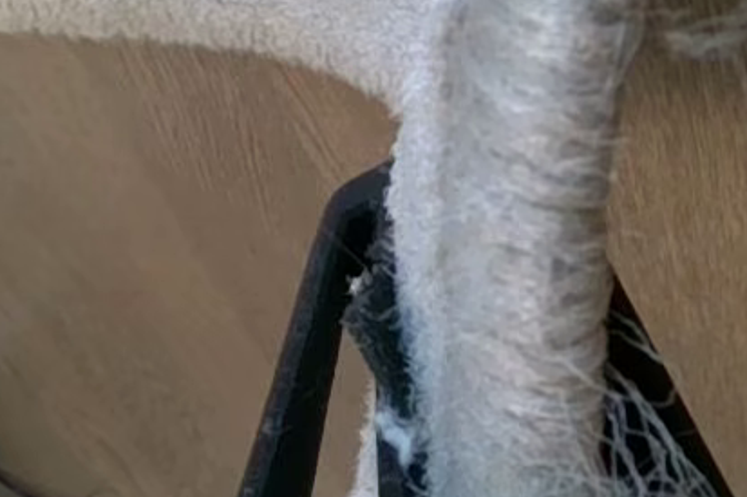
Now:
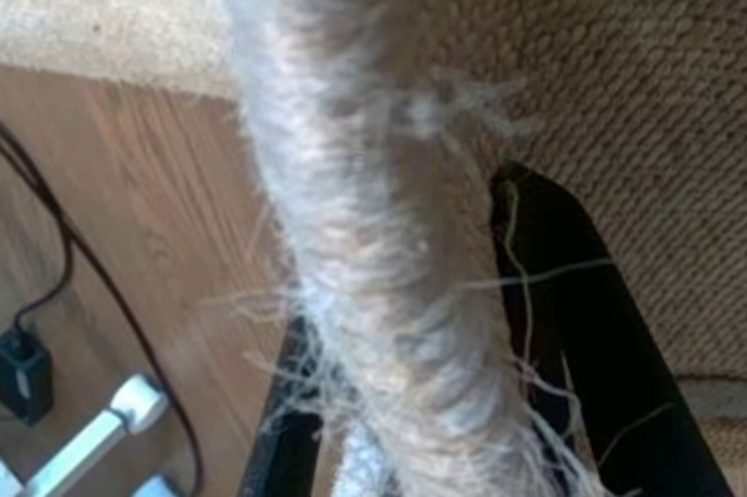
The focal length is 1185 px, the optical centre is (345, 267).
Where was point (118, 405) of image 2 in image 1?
out of view
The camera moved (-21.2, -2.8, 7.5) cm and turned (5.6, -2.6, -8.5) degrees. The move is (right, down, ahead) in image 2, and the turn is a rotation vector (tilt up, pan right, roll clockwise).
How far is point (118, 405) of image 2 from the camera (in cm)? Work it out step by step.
Same point in image 1: out of view, so can't triangulate
Depth ≈ 102.3 cm
